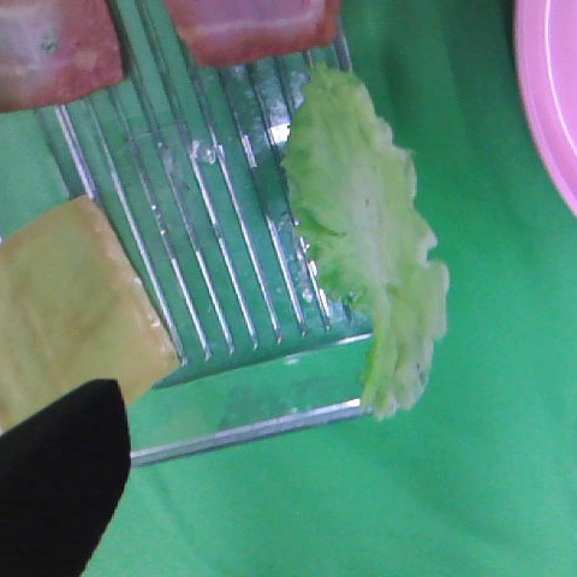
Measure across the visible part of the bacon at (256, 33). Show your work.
Real span ≈ 5.8 cm
Edges: (178, 33), (335, 33)
Span in pixels = 335 - 178 = 157 px
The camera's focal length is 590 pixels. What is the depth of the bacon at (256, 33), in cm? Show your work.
Depth = focal length · real span / span in pixels = 590 · 5.8 / 157 = 21.8 cm
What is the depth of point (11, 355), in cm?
19.8
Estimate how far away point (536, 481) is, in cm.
28.2
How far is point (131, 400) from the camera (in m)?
0.242
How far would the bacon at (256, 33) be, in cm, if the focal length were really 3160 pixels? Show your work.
Depth = focal length · real span / span in pixels = 3160 · 5.8 / 157 = 116.7 cm
